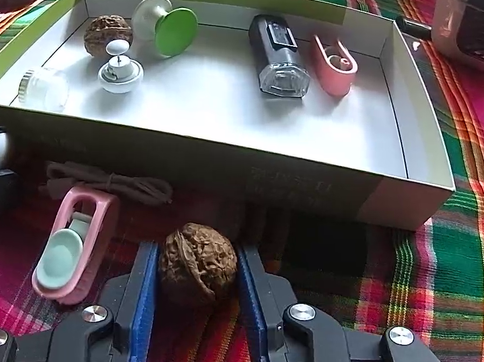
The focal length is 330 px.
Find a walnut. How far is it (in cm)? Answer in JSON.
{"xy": [196, 258], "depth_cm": 10.4}
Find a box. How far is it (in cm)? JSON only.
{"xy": [364, 157], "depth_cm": 15.7}
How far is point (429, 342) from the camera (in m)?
0.098
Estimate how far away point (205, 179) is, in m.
0.137
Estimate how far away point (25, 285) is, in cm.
12.0
